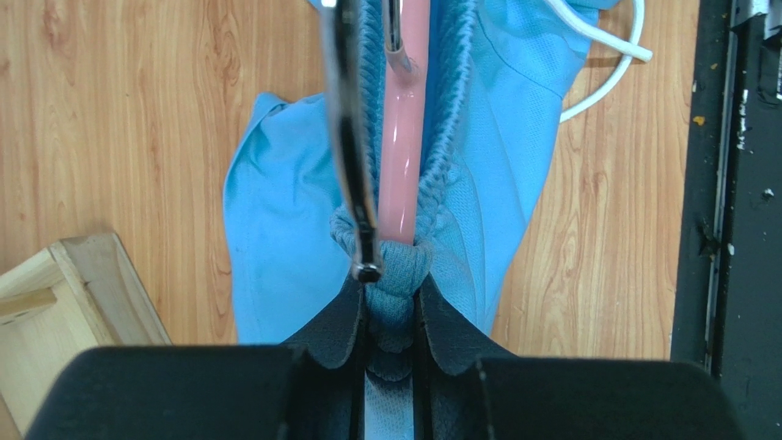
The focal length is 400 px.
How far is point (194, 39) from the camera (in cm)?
35.1
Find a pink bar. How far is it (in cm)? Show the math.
Pixel: (405, 86)
Edges: (383, 119), (422, 122)
Apparent size = √((422 - 383)² + (122 - 119)²) = 39 px
Real size ≈ 1.1 cm
Depth = focal length · real size / apparent size = 400 · 1.1 / 39 = 11.3 cm
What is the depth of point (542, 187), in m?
0.278
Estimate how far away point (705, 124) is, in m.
0.279
